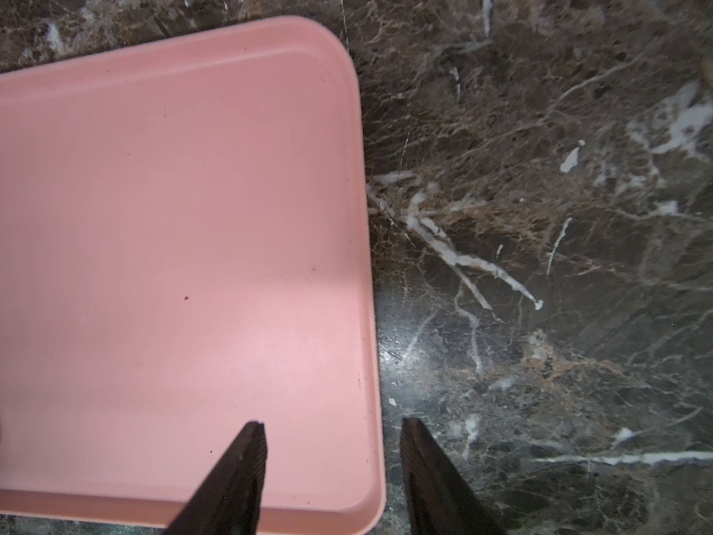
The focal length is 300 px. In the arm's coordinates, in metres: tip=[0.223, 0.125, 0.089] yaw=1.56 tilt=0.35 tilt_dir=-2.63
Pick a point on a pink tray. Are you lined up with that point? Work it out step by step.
Pink tray: at (139, 286)
Going straight down, the gripper lands at: (355, 336)
Offset right in the picture ~ -0.133 m
Offset up in the picture ~ 0.023 m
Picture right, in the arm's axes = (cos(yaw), sin(yaw)) = (cos(1.56), sin(1.56)) = (0.011, 1.000)
Picture up, in the arm's axes = (-sin(yaw), cos(yaw)) = (-1.000, 0.011)
Move = offset right * picture right + offset up * picture up = -0.133 * (0.011, 1.000) + 0.023 * (-1.000, 0.011) = (-0.024, -0.133) m
Target = tip + move = (0.223, 0.125) + (-0.024, -0.133) = (0.199, -0.008) m
Length of the move = sqrt((-0.024)**2 + (-0.133)**2) = 0.135 m
Lined up (within 0.02 m)? 0.135 >= 0.02, so no
